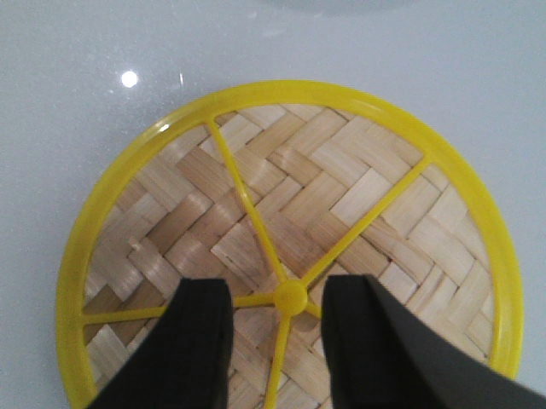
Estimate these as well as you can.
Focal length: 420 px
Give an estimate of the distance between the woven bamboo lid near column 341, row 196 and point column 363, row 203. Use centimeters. ~1.1 centimeters
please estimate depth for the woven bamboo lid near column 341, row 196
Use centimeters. ~19.5 centimeters
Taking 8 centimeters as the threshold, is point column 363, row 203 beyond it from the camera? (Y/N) Y
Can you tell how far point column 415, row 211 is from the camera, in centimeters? ~19.8 centimeters
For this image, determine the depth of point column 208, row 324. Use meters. ~0.091 meters
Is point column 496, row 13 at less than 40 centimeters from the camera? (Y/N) Y
